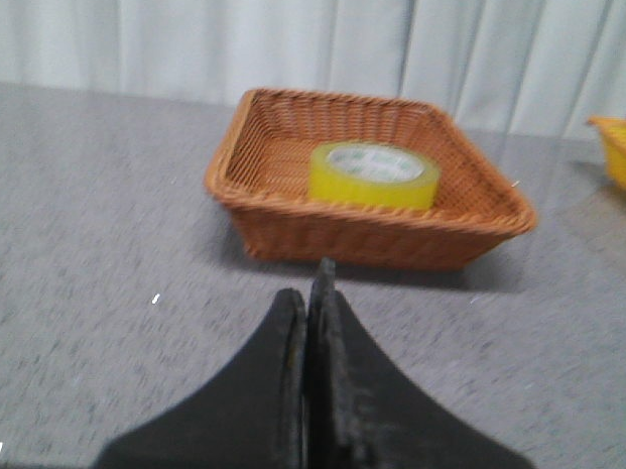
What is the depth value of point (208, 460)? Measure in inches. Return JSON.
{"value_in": 2.1}

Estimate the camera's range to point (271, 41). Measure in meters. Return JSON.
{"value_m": 0.728}

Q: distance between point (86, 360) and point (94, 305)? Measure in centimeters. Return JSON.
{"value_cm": 4.9}

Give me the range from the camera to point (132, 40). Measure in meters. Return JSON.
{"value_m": 0.719}

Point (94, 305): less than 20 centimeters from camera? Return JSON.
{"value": false}

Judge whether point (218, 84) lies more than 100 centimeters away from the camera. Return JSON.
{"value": false}

